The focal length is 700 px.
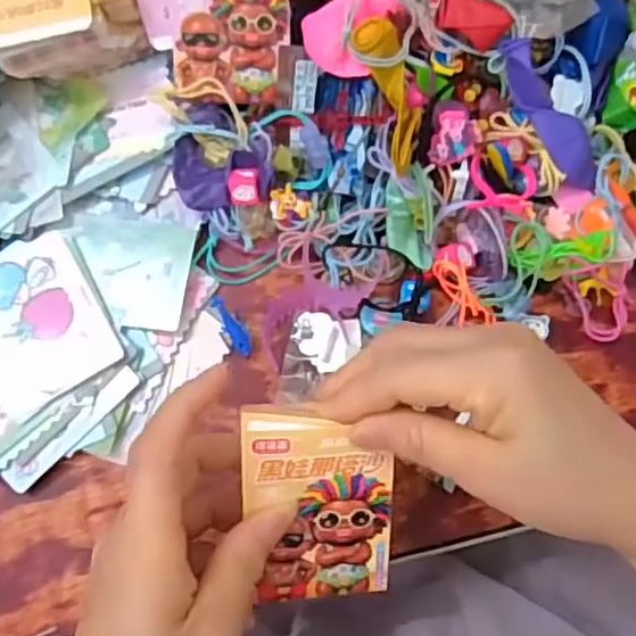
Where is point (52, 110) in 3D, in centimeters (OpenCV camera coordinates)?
(-15.7, -12.4, 43.5)

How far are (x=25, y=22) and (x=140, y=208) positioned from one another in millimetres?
113

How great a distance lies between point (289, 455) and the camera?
297 mm

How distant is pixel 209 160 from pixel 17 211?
11.4 centimetres

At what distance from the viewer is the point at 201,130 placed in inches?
15.96

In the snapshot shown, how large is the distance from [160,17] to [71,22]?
0.05 meters

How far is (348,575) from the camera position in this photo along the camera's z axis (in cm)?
32.0

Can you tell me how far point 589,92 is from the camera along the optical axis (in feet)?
1.31

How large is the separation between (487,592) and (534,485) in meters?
0.19

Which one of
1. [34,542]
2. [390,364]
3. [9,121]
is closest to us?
[390,364]

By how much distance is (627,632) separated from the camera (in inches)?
15.64

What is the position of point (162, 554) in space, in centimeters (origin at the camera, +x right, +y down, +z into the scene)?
(-5.7, 8.8, 26.4)

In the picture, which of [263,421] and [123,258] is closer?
[263,421]

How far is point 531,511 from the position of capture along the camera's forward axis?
0.833 ft

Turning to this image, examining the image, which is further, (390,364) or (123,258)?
(123,258)

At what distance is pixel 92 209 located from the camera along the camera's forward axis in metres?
0.43

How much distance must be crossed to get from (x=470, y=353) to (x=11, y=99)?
13.10 inches

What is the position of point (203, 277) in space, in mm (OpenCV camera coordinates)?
(-66, -24, 421)

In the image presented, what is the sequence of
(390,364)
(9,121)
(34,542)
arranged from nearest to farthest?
(390,364) → (34,542) → (9,121)

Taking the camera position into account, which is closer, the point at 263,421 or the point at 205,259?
the point at 263,421

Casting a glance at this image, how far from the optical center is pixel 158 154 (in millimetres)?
422

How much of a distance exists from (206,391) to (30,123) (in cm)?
24.5

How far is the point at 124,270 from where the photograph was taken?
41.5 centimetres
